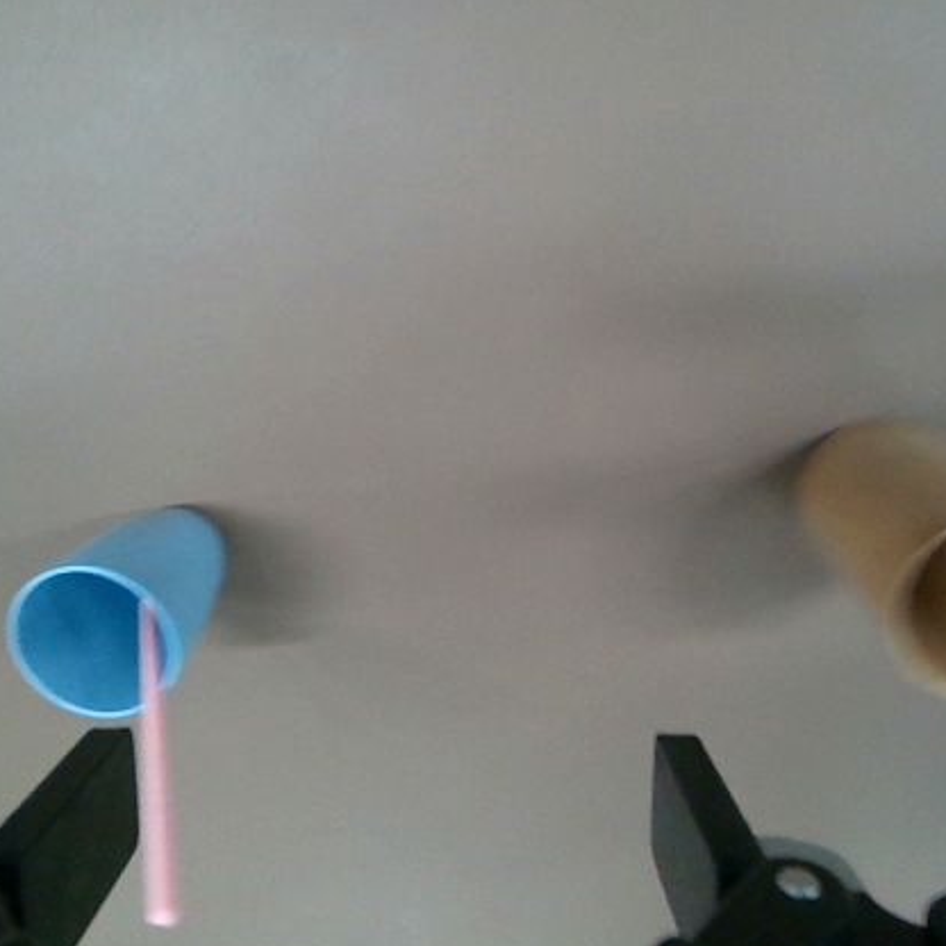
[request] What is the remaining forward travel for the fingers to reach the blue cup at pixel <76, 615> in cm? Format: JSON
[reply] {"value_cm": 26.7}
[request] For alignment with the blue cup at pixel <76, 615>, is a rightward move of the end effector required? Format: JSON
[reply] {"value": false}
